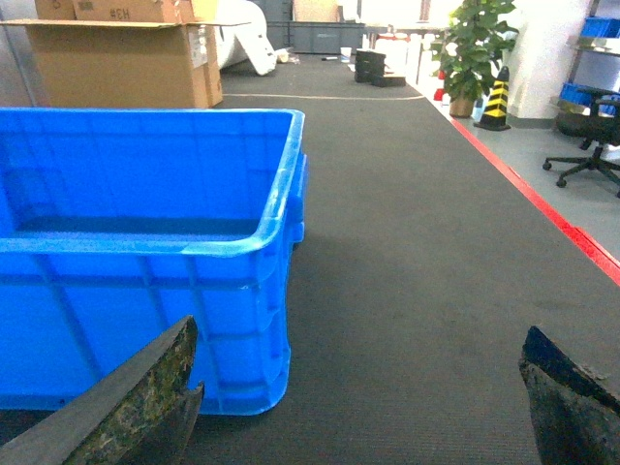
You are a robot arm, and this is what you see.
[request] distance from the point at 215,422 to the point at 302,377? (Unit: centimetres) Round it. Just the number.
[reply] 8
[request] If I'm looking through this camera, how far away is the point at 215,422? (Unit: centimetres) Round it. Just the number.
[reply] 31
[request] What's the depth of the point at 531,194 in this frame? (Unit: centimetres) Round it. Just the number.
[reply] 69
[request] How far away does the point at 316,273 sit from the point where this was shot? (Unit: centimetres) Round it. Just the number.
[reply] 47
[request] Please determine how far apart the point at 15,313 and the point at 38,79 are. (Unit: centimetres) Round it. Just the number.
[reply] 130
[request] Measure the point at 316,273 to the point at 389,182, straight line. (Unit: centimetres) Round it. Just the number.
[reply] 33
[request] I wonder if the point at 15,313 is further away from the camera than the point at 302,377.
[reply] no
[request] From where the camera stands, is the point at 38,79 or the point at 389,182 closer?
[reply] point at 389,182
